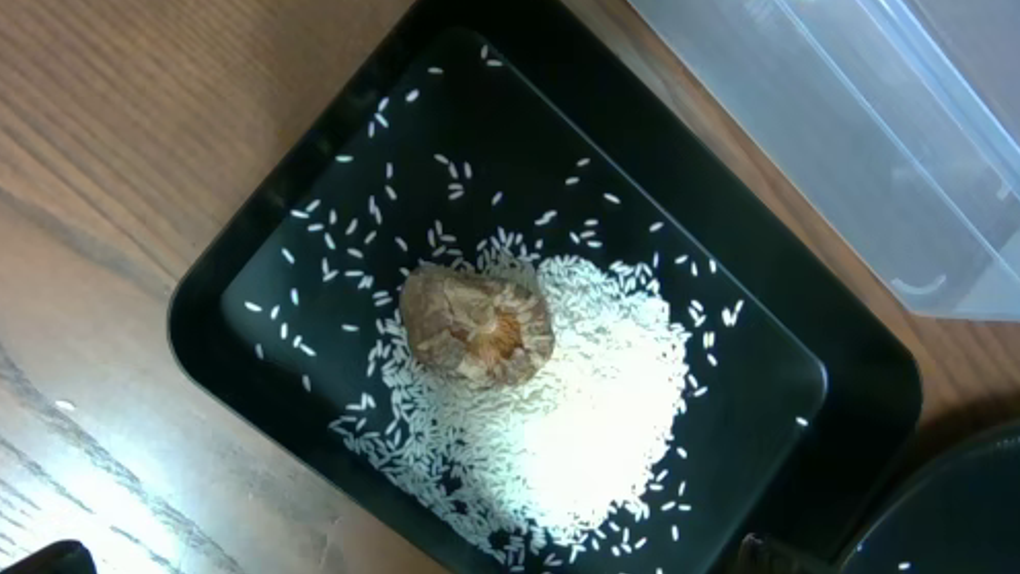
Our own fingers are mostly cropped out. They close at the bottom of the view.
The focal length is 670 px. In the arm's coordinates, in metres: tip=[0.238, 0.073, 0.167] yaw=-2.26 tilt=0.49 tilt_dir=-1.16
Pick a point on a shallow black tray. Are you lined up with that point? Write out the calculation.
Shallow black tray: at (543, 110)
Where the gripper would land: (306, 411)
Offset right in the picture ≈ 0.097 m
Offset up in the picture ≈ 0.126 m
Picture right, in the arm's axes = (cos(yaw), sin(yaw)) = (cos(-2.26), sin(-2.26)) = (-0.636, -0.772)
Picture up, in the arm's axes = (-sin(yaw), cos(yaw)) = (0.772, -0.636)
Move = offset right * picture right + offset up * picture up = 0.097 * (-0.636, -0.772) + 0.126 * (0.772, -0.636) = (0.036, -0.155) m
Goal = tip + move = (0.238, 0.073) + (0.036, -0.155) = (0.274, -0.082) m
Length of the move = sqrt(0.036^2 + (-0.155)^2) = 0.159 m
Lined up (within 0.02 m)? 0.159 >= 0.02, so no
